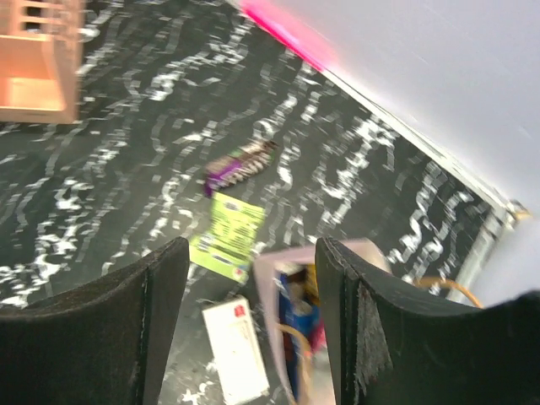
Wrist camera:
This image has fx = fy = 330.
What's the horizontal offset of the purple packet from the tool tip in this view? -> Left 15 millimeters
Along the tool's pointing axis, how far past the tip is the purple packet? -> 246 millimeters
